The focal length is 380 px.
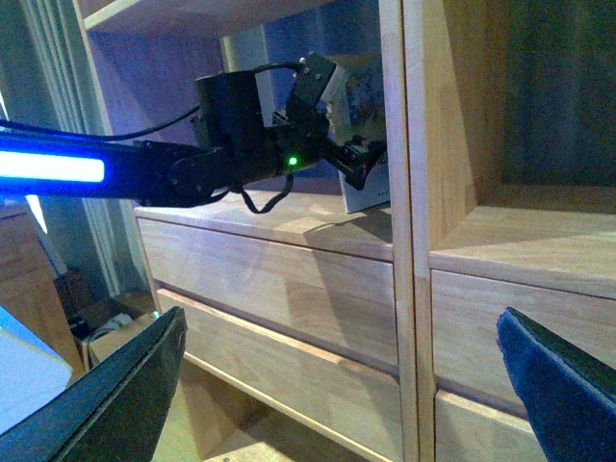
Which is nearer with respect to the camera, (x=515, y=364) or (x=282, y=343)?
(x=515, y=364)

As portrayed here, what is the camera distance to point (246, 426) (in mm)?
1104

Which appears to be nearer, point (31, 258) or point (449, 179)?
point (449, 179)

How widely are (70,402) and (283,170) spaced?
36.5cm

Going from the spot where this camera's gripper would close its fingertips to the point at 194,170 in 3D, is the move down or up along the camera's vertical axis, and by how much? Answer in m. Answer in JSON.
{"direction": "up", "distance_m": 0.082}

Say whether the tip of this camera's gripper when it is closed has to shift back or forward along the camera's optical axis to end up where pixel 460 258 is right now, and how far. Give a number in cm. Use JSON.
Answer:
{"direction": "forward", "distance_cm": 26.2}

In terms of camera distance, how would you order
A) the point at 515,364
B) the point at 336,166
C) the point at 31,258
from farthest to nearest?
the point at 31,258 > the point at 336,166 > the point at 515,364

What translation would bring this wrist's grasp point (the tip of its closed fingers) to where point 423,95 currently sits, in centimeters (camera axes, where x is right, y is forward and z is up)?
(9.2, 22.9, 14.3)

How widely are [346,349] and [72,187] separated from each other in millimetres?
369

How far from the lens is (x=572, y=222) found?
407 mm

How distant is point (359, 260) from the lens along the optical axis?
0.438 meters

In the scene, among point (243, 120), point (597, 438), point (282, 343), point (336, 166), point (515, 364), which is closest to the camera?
point (597, 438)

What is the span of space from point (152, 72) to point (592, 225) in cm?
71.6

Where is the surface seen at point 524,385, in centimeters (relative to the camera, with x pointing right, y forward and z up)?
(5.1, 9.0, -3.6)

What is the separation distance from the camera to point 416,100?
13.12 inches

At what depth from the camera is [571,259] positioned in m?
0.329

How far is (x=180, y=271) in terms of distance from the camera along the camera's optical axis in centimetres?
70.4

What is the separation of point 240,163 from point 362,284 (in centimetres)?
19.6

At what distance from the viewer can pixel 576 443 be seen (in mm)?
76

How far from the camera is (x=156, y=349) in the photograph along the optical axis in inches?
3.21

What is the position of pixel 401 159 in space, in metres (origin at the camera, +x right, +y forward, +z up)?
(0.087, 0.356, 0.071)

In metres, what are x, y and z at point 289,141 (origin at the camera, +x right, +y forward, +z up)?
(-0.020, 0.407, 0.099)

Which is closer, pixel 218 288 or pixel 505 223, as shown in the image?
pixel 505 223

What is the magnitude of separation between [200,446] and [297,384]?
598 mm

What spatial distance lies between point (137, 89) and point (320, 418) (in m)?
0.640

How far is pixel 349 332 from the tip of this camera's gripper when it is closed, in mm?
403

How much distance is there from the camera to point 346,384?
52.5 centimetres
